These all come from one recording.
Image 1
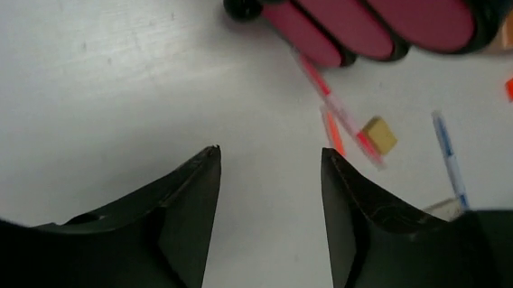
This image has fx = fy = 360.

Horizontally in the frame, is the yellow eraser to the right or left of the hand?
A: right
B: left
A
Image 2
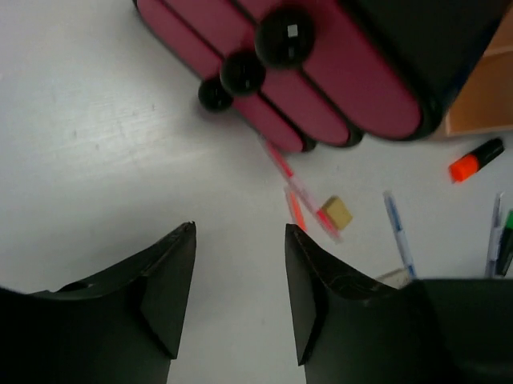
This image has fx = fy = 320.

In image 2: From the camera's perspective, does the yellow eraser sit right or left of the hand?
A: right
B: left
A
